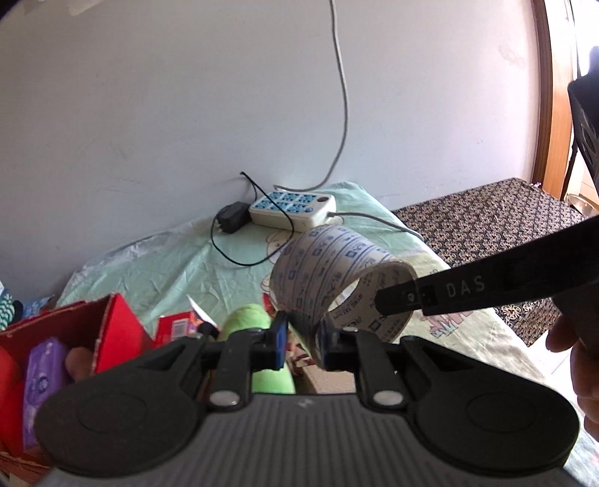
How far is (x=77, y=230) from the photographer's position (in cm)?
50.7

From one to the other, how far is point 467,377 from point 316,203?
464mm

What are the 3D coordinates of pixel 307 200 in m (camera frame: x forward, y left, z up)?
(0.528, 0.002, 0.093)

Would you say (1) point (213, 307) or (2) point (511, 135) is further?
(2) point (511, 135)

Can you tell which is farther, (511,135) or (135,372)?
(511,135)

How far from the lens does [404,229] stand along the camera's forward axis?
0.459 meters

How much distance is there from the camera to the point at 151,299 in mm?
412

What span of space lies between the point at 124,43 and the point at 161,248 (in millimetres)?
462

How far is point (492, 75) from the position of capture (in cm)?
61.2

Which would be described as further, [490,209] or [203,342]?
[490,209]

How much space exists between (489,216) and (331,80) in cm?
56.0

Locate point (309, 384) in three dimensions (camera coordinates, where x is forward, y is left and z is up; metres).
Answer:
(0.230, -0.001, -0.121)

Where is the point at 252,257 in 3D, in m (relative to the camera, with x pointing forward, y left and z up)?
(0.467, 0.096, -0.014)

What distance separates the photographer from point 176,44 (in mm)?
396

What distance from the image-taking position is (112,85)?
0.390m

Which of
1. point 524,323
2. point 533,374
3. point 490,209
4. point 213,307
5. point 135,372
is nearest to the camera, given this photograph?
point 135,372

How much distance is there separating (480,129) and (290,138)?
2.010ft

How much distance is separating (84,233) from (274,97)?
1.817ft

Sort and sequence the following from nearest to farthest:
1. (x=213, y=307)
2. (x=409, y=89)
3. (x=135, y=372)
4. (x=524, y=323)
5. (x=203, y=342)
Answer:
1. (x=135, y=372)
2. (x=203, y=342)
3. (x=213, y=307)
4. (x=524, y=323)
5. (x=409, y=89)

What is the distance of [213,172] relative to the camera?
1.858 feet

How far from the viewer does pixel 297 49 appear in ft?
1.564

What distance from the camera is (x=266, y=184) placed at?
61.8cm

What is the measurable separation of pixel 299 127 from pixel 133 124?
0.364 m
